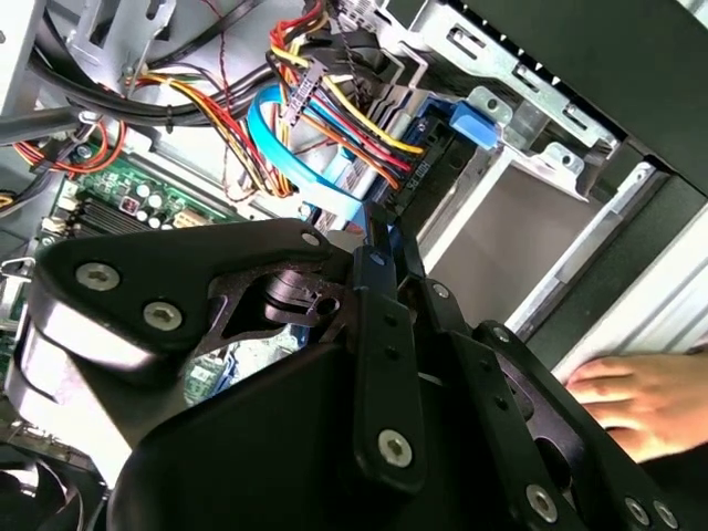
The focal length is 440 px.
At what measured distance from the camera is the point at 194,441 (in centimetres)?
6.1

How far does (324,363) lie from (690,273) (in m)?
0.41

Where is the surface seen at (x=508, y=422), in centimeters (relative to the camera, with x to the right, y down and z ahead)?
(2.9, 2.9, 8.1)

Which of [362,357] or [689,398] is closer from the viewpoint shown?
[362,357]

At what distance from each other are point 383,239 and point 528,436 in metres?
0.07

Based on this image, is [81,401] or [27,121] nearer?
[81,401]

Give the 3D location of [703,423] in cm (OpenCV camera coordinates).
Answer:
(28.9, 13.1, 35.7)

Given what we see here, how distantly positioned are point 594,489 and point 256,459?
6.6 centimetres

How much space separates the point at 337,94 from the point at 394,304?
0.249 feet

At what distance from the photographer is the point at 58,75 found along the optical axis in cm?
18.4

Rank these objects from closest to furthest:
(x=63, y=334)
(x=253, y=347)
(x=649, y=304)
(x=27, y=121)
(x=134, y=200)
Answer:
(x=63, y=334) < (x=27, y=121) < (x=134, y=200) < (x=253, y=347) < (x=649, y=304)

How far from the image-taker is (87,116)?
9.57 inches

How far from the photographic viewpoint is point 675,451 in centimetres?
36.2

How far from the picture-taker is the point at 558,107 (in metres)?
0.14

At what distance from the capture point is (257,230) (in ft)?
0.34

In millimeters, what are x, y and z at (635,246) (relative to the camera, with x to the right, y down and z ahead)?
(103, -6, 157)

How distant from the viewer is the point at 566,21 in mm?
128

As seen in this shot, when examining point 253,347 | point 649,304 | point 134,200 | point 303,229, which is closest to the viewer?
point 303,229

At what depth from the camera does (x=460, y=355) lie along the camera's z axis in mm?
95

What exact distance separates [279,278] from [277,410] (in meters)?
0.04

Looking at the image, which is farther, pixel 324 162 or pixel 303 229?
pixel 324 162

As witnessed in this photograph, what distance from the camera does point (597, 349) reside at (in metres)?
0.39

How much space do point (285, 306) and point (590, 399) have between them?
35.8 centimetres
